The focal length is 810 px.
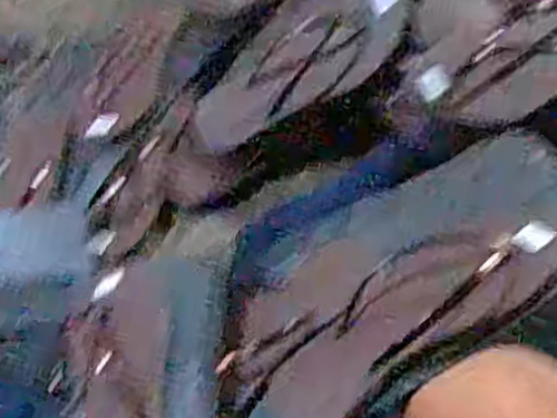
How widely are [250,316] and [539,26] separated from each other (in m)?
0.372

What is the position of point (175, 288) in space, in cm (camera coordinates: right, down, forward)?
(-8.6, 6.6, 66.6)

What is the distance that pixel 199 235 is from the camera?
794 mm

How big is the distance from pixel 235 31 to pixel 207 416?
47.3 centimetres

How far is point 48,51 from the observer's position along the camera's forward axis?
0.949 metres

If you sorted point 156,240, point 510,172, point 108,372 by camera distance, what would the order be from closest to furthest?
point 108,372 < point 510,172 < point 156,240

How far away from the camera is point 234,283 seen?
661mm

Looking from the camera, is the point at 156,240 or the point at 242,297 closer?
the point at 242,297

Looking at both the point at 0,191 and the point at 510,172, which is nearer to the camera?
the point at 510,172

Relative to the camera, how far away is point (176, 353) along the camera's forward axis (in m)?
0.632

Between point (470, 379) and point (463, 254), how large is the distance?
0.098 m

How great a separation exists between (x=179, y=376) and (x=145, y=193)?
24.4 centimetres

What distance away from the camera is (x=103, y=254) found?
775mm

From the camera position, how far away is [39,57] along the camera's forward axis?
944 millimetres

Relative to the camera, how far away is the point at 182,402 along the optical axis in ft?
1.994

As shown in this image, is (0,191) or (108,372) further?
(0,191)

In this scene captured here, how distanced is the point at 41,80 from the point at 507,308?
1.928ft

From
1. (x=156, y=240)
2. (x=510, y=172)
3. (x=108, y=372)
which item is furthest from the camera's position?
(x=156, y=240)

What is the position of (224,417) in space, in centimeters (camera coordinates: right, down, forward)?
(-4.0, 15.5, 59.6)

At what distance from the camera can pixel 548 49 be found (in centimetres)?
74.0

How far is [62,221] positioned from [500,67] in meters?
0.432

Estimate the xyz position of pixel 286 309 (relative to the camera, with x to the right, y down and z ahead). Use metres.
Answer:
(0.006, 0.079, 0.637)

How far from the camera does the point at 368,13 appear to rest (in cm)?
78.1
